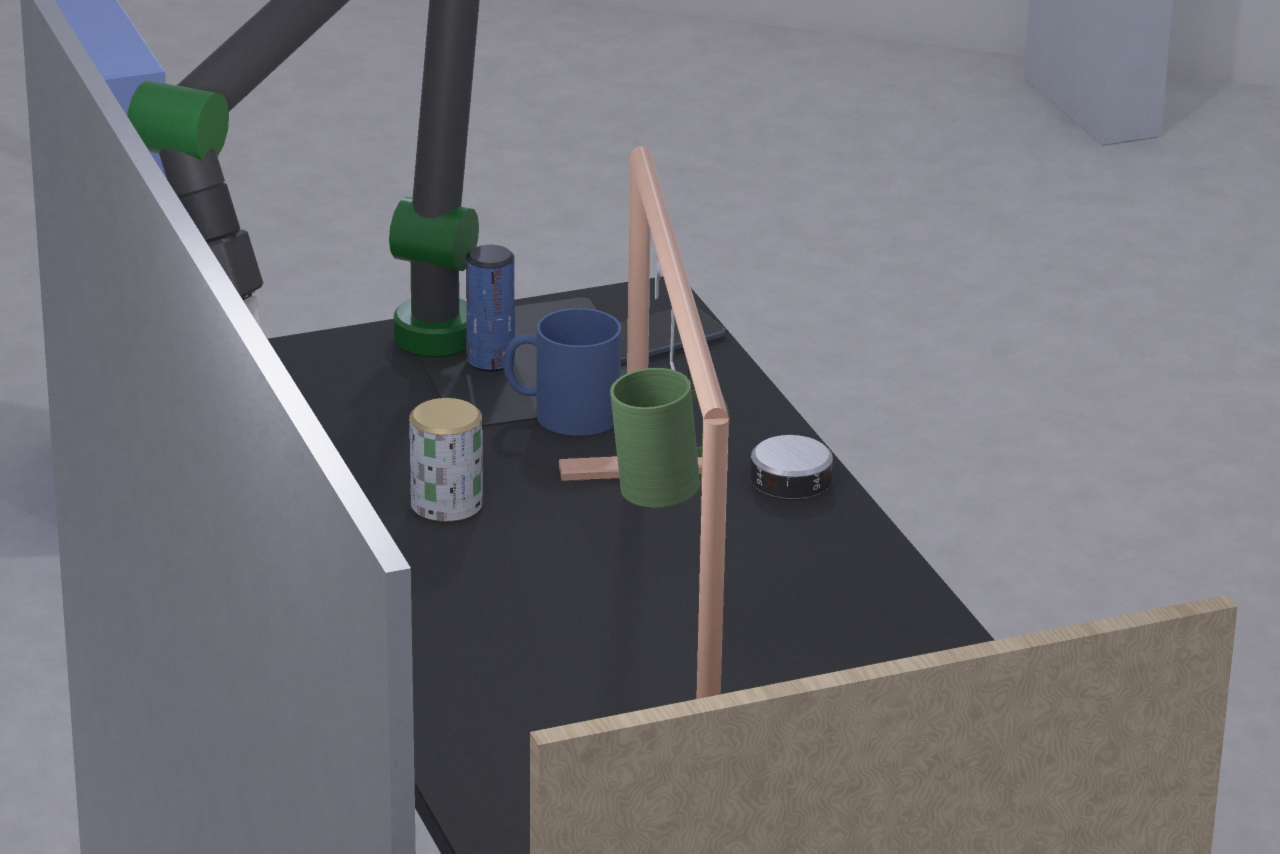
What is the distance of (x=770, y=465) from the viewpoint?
3.878 m

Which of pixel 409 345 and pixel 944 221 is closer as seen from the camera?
pixel 409 345

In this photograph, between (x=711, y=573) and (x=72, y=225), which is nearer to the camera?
(x=711, y=573)

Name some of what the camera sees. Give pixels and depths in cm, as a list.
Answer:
- can (489, 306): 407.6 cm

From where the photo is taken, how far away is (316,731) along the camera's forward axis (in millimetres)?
3161

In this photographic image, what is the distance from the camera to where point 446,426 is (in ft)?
12.424

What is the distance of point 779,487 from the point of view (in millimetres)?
3876

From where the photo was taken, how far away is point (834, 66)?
7.033 metres

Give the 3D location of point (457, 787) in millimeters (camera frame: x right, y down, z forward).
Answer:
(-167, 330, 3417)

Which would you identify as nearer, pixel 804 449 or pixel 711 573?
pixel 711 573

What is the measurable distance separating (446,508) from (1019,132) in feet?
10.336

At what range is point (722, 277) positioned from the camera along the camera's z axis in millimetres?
6250

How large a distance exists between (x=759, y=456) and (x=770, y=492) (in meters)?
0.040

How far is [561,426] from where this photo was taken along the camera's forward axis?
3.994 metres

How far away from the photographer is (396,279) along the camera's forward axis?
20.425ft

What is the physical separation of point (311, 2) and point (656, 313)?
0.629 m

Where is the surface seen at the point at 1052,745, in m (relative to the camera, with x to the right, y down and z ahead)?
(0.351, 0.271, 3.181)

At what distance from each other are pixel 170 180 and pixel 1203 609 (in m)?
1.152
